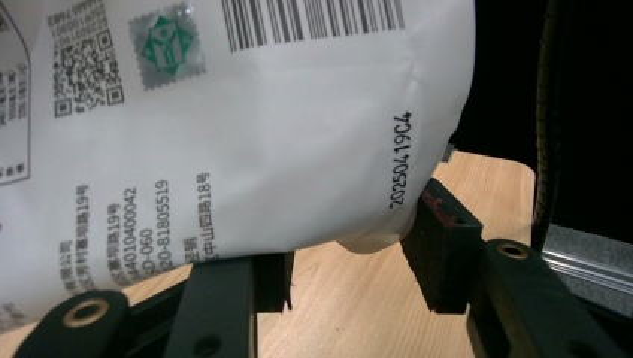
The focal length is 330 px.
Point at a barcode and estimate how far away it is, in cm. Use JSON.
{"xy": [282, 30], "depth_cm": 5.9}
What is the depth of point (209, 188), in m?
0.060
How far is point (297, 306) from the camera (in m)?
0.210
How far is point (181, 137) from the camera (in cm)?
6.3
